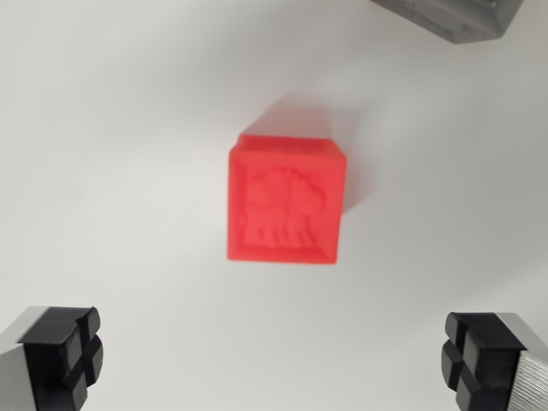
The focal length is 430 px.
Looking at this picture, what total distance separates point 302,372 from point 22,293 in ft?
0.630

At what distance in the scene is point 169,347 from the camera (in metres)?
0.282

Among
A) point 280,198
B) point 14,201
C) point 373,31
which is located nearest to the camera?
point 280,198

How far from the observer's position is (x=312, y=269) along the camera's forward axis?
10.48 inches

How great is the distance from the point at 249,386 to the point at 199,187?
0.144 m

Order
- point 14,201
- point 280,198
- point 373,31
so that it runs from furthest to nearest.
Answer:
1. point 14,201
2. point 373,31
3. point 280,198

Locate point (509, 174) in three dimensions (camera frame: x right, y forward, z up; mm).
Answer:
(135, 248, 17)

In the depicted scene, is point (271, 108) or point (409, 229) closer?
point (271, 108)

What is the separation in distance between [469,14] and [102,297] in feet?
0.847

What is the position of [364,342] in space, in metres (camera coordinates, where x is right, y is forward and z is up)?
(0.056, 0.281, -0.093)

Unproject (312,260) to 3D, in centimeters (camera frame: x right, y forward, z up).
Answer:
(1.6, 21.2, -2.9)

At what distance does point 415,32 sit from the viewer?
0.742 feet

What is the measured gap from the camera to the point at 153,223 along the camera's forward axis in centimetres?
25.8

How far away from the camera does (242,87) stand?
236mm

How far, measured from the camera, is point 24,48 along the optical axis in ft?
0.749

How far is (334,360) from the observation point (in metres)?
0.285

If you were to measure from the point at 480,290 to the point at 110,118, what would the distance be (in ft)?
0.822

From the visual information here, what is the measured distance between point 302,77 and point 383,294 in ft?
0.475

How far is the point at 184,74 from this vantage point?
0.766 feet

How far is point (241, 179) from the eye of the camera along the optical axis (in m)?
0.200

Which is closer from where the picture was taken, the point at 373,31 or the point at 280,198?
the point at 280,198

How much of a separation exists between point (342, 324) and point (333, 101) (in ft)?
0.472

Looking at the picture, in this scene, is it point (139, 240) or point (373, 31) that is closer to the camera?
point (373, 31)
